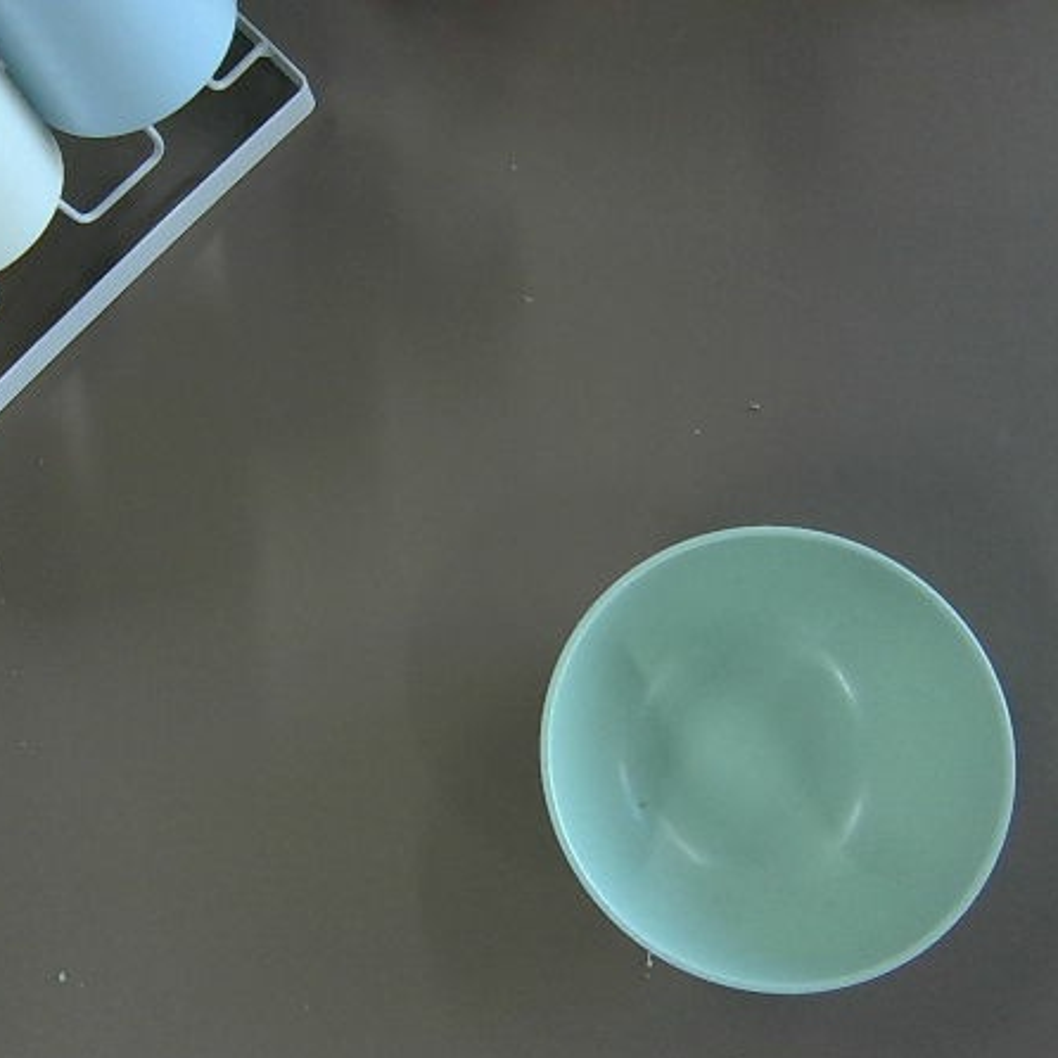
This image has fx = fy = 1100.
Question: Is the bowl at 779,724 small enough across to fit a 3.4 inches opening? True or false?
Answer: False

